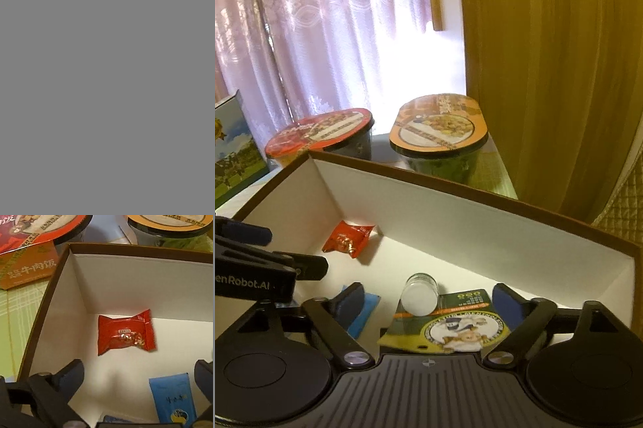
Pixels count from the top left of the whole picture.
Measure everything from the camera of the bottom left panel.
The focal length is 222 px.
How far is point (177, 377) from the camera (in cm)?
23.9
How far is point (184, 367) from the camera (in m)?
0.249
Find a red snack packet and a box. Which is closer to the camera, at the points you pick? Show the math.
Red snack packet: at (126, 333), depth ≈ 24.5 cm
Box: at (173, 252), depth ≈ 19.2 cm
Comparison: 19.2 < 24.5
Answer: box
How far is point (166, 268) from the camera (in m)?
0.206
